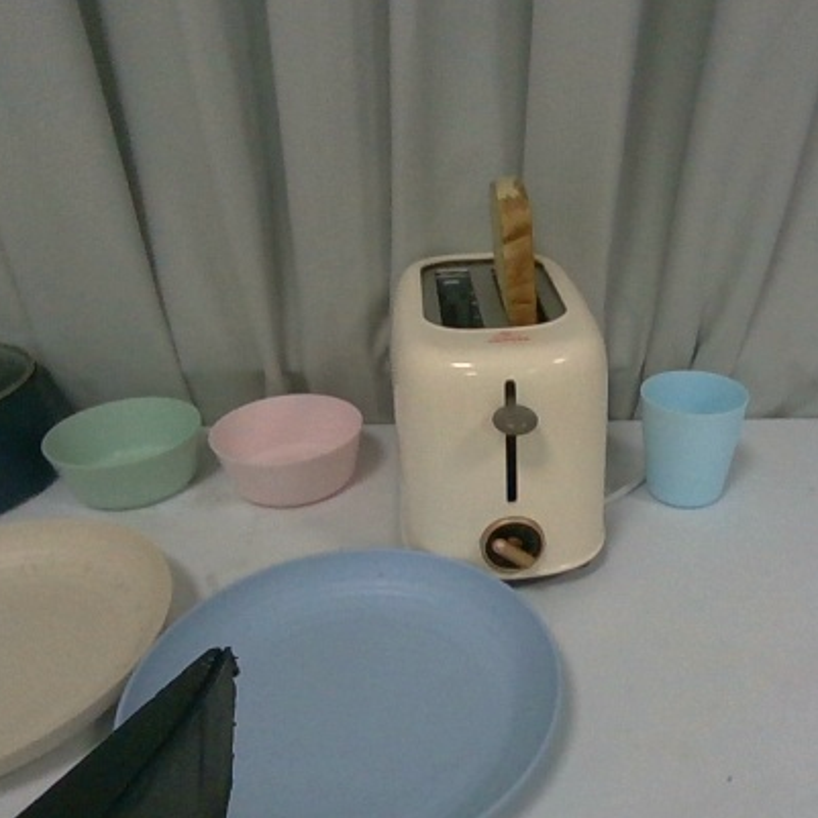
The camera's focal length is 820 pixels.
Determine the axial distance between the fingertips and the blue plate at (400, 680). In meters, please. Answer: That'd be 0.261 meters.
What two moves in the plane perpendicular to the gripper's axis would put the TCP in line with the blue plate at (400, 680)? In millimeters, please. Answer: Move 47 millimeters left and 261 millimeters down.
